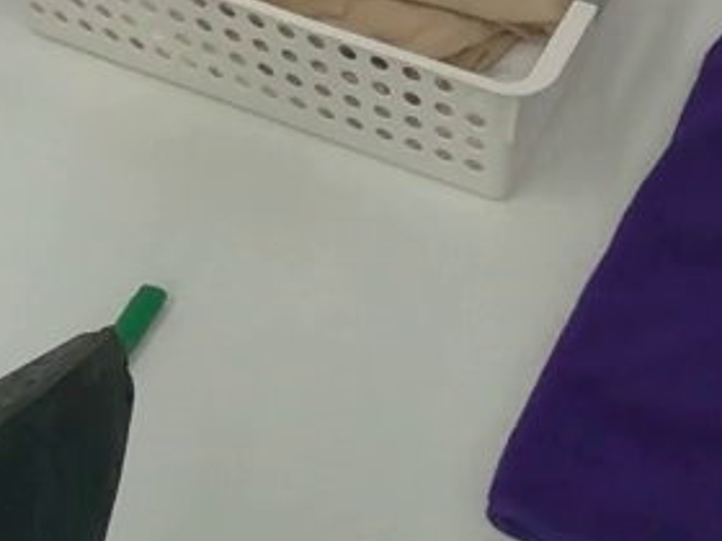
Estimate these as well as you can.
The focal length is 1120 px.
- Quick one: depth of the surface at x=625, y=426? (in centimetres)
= 42.1
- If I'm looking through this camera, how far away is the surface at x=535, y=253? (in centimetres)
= 48.7
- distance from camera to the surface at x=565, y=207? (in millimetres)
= 502
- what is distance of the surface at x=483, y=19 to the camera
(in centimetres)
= 48.3
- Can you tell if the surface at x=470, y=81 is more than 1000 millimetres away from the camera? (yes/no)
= no
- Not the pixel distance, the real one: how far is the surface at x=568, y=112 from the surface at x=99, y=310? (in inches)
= 9.3
